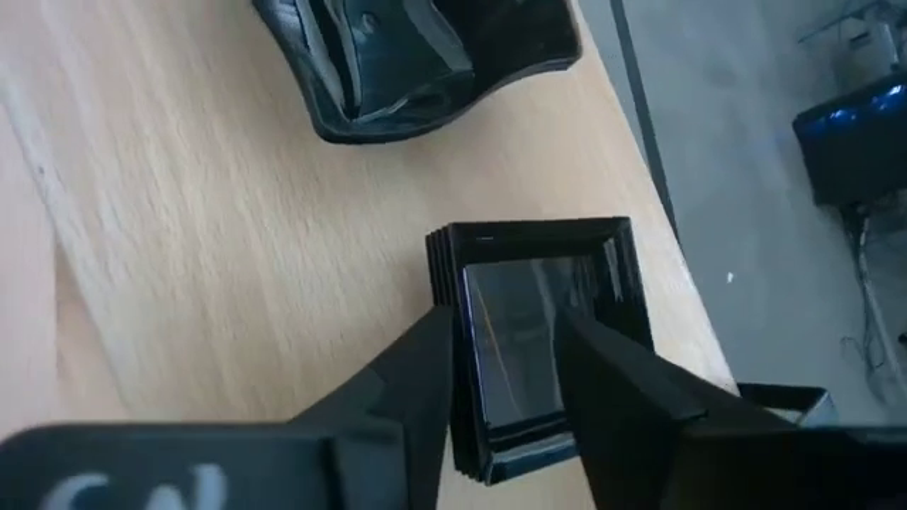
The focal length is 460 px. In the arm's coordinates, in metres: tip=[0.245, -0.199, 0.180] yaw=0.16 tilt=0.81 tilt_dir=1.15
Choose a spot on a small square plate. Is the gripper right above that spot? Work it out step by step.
Small square plate: at (539, 333)
Where the gripper would land: (485, 334)
Offset right in the picture: about 0.016 m
Offset up in the picture: about 0.001 m
Picture right, in the arm's axes = (cos(yaw), sin(yaw)) = (cos(0.16), sin(0.16)) = (0.987, 0.159)
Picture up, in the arm's axes = (-sin(yaw), cos(yaw)) = (-0.159, 0.987)
Move = offset right * picture right + offset up * picture up = 0.016 * (0.987, 0.159) + 0.001 * (-0.159, 0.987) = (0.016, 0.004) m
Goal = tip + move = (0.245, -0.199) + (0.016, 0.004) = (0.261, -0.195) m
Distance to move = sqrt(0.016^2 + 0.004^2) = 0.016 m
Lined up (within 0.02 m)? 0.016 < 0.02, so yes
